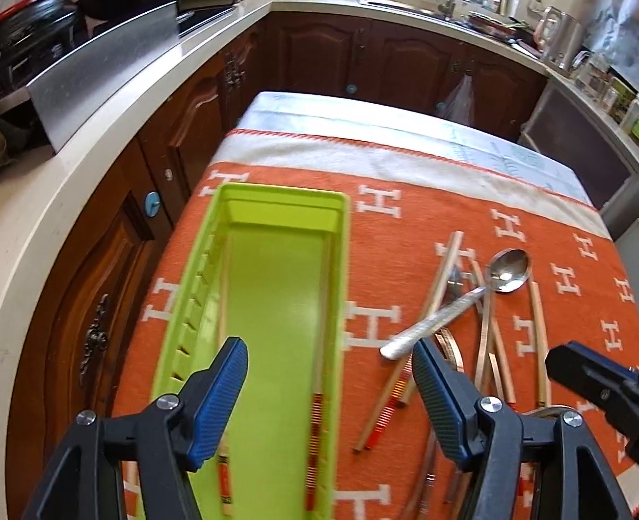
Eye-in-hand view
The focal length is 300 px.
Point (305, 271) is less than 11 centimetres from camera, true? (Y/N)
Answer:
N
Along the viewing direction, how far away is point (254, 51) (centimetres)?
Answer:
approx. 75.0 centimetres
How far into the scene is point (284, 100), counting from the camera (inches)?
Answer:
approx. 17.9 inches
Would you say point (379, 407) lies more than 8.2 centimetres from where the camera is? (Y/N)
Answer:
Y
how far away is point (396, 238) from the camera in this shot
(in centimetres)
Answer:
approx. 29.9 centimetres
